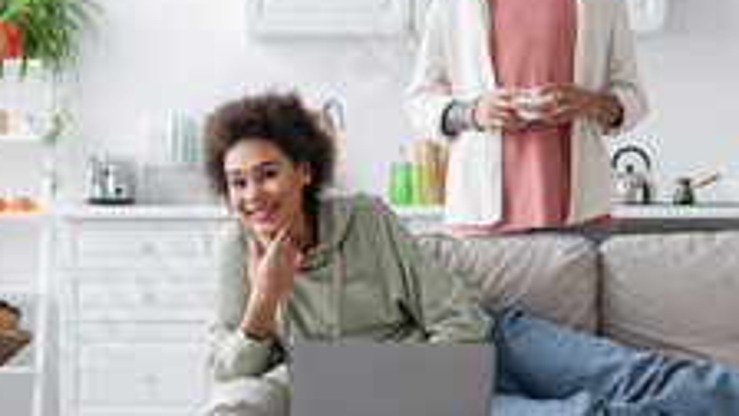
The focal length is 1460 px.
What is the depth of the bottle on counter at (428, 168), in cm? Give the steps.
Opposite edges: (430, 139), (430, 205)
Actual size ~ 23.3 cm
Apparent size = 205 - 139 = 66 px
Distance = focal length * actual size / apparent size = 1460 * 23.3 / 66 = 515.4 cm
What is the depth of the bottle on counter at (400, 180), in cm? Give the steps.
Opposite edges: (403, 148), (401, 207)
Actual size ~ 21.0 cm
Apparent size = sqrt((403 - 401)**2 + (207 - 148)**2) = 59 px
Distance = focal length * actual size / apparent size = 1460 * 21.0 / 59 = 519.7 cm
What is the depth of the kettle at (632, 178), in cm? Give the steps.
Opposite edges: (629, 144), (635, 205)
Actual size ~ 21.5 cm
Apparent size = sqrt((635 - 629)**2 + (205 - 144)**2) = 61 px
Distance = focal length * actual size / apparent size = 1460 * 21.5 / 61 = 514.6 cm
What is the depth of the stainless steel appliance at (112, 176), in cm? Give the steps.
Opposite edges: (112, 154), (112, 205)
Actual size ~ 18.0 cm
Apparent size = 205 - 154 = 51 px
Distance = focal length * actual size / apparent size = 1460 * 18.0 / 51 = 515.3 cm
